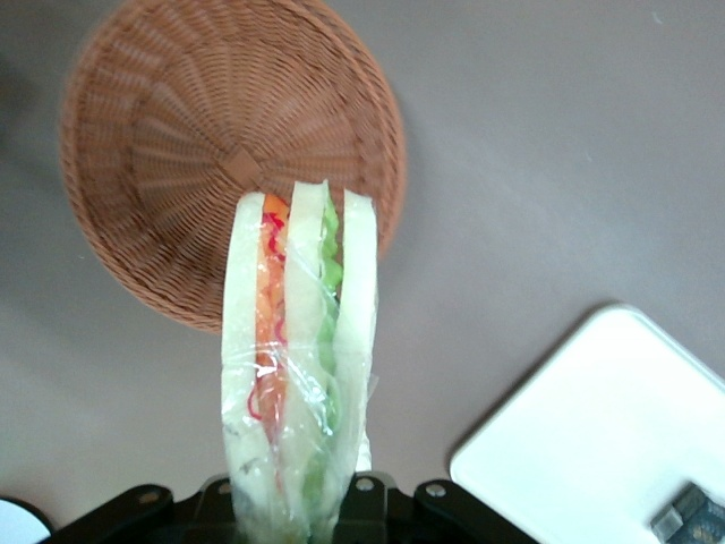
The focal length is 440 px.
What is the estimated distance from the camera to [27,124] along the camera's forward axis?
1.367ft

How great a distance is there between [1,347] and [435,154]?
1.667 ft

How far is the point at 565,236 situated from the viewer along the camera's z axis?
1.366ft

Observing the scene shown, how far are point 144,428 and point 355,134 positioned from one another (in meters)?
0.401

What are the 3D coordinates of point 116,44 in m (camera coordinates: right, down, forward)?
(-0.199, -0.186, 0.349)

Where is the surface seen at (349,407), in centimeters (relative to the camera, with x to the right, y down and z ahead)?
(-0.4, 3.3, 11.2)

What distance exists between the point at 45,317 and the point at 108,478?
0.206 m

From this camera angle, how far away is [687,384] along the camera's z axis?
0.446 metres

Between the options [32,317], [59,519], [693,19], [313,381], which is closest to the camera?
[313,381]

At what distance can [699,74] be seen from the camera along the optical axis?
0.375 m

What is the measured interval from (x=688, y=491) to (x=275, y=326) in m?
0.566

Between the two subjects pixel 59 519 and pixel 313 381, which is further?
pixel 59 519

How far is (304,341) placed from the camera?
0.111 m

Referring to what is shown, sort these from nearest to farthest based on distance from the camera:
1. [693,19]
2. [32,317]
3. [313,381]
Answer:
[313,381]
[693,19]
[32,317]

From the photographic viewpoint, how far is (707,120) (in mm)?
384

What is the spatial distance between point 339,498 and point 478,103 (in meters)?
0.369

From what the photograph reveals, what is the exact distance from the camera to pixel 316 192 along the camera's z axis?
0.416 ft

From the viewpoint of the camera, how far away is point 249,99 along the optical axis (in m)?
0.384

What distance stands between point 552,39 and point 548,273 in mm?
208

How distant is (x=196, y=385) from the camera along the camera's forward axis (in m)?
0.480

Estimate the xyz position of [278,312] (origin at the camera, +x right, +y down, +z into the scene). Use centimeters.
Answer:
(-2.2, 0.9, 11.2)

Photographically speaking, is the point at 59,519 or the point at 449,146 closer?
the point at 449,146

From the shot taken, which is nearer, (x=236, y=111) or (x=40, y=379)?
(x=236, y=111)
